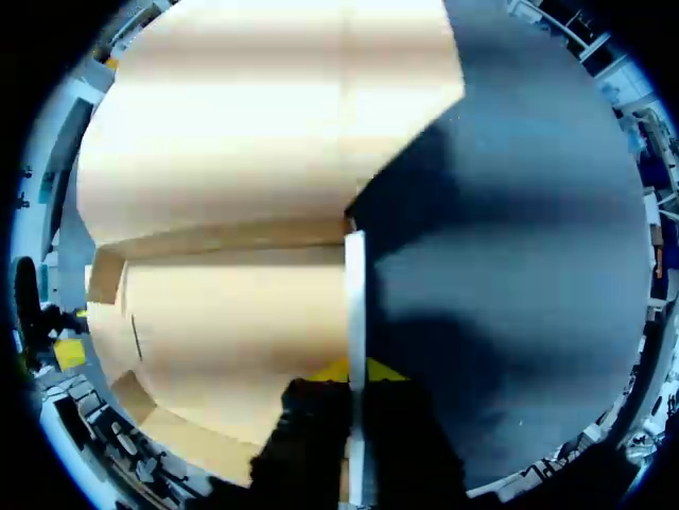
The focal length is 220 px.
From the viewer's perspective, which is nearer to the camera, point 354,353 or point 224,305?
point 354,353

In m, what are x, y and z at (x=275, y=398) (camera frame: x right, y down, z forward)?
(-0.048, 0.076, 0.113)

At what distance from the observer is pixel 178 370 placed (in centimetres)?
11.6

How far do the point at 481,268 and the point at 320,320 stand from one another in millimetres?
88

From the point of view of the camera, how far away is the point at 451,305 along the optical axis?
10.6 cm

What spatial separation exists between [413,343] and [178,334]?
0.153 m

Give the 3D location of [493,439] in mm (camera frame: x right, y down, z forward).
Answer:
(109, 131, 111)

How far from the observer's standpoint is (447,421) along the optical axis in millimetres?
110

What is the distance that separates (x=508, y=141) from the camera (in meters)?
0.101

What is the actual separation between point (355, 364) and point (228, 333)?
0.082 meters

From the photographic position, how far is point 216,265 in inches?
4.34

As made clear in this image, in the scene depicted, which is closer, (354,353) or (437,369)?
(354,353)

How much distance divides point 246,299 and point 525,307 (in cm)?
16.2

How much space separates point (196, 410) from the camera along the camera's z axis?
117 millimetres

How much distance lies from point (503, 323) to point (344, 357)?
0.303 feet

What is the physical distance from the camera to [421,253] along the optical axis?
0.106 metres

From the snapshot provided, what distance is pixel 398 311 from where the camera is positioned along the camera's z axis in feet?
0.353

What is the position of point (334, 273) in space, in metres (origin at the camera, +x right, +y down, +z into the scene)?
(-0.010, 0.000, 0.108)

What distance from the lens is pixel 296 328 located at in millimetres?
110

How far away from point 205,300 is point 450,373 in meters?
0.150

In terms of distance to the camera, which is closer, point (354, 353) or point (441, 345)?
point (354, 353)
